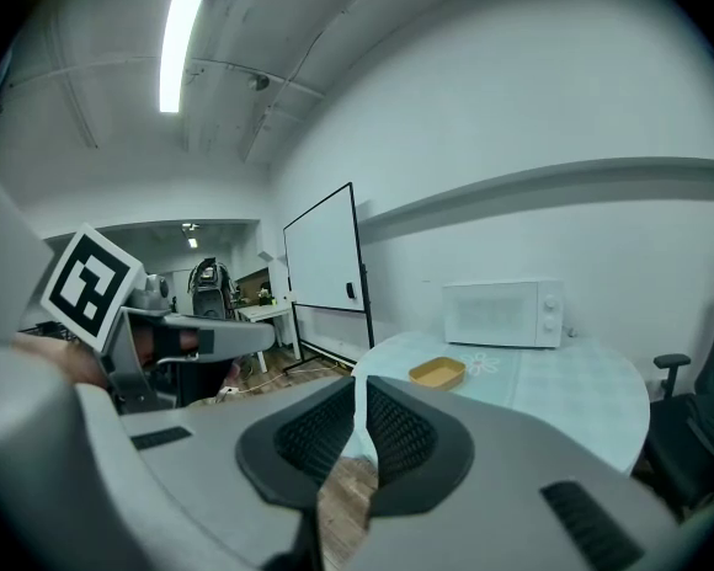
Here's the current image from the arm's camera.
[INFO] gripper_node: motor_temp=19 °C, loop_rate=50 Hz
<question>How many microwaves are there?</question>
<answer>Just one</answer>
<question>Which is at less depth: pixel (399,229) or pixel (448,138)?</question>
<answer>Pixel (448,138)</answer>
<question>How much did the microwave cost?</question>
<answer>Can't tell from the photo</answer>
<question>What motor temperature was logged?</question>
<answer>19 °C</answer>
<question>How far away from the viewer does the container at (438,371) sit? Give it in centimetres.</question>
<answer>About 53.7 centimeters</answer>
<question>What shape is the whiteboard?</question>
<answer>The whiteboard is rectangular.</answer>
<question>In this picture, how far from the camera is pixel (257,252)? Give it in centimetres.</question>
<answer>About 284.8 centimeters</answer>
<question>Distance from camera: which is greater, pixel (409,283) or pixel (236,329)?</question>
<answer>Pixel (409,283)</answer>
